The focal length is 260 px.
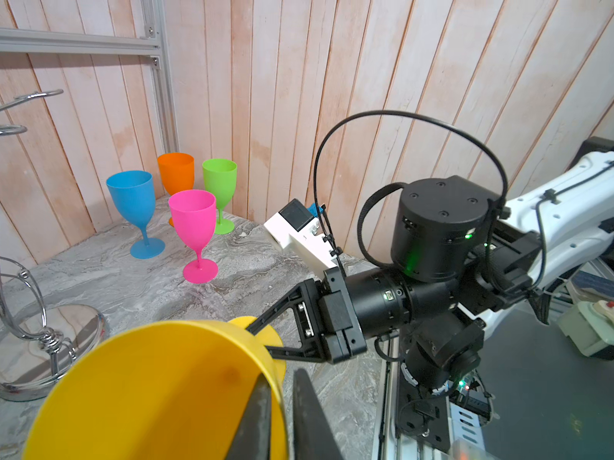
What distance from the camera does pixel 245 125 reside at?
0.70 m

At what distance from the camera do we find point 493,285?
24.4 centimetres

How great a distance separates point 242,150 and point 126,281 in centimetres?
43.6

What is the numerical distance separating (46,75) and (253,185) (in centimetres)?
49.3

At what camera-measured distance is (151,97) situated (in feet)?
2.27

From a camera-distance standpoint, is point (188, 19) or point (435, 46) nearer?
point (435, 46)

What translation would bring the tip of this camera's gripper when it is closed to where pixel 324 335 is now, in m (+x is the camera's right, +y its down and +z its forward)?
(0.023, 0.025, 0.113)

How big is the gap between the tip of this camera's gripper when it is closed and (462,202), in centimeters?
18.5

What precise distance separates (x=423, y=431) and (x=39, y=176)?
819 millimetres

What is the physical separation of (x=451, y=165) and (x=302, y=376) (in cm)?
63.1

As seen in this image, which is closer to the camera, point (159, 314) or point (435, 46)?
point (159, 314)

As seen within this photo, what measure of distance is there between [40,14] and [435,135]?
2.617 ft

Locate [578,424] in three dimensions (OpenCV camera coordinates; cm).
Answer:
(41.4, 28.0, 43.3)

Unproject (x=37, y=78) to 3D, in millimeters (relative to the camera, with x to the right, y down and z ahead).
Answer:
(-520, -275, 454)

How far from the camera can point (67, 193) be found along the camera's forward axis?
21.41 inches

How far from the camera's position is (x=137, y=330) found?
0.09 metres

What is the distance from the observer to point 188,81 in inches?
27.11

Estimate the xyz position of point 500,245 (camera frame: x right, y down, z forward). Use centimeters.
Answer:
(18.6, 1.5, 27.0)

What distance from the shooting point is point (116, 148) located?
0.63 metres

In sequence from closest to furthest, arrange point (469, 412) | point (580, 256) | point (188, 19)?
point (580, 256), point (469, 412), point (188, 19)

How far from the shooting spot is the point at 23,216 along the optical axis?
0.47 metres

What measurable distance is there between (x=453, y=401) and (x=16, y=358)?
2.170ft

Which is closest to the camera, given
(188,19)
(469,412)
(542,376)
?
(469,412)

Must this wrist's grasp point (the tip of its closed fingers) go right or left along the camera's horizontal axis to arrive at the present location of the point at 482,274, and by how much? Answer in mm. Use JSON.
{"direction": "right", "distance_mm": 165}

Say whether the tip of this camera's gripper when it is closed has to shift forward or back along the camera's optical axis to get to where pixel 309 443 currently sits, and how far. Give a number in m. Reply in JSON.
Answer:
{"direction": "back", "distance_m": 0.031}

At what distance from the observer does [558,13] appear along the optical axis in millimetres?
467

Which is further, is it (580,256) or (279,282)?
(279,282)
